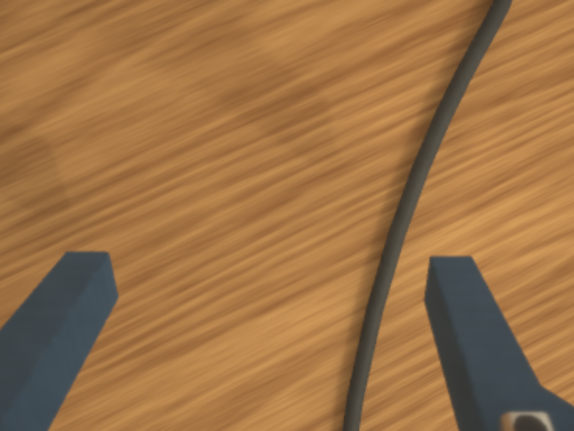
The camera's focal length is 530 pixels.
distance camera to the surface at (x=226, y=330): 148 mm
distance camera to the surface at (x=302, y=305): 149 mm
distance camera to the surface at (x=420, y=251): 151 mm
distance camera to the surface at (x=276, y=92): 139 mm
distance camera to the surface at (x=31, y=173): 136 mm
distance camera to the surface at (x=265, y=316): 148 mm
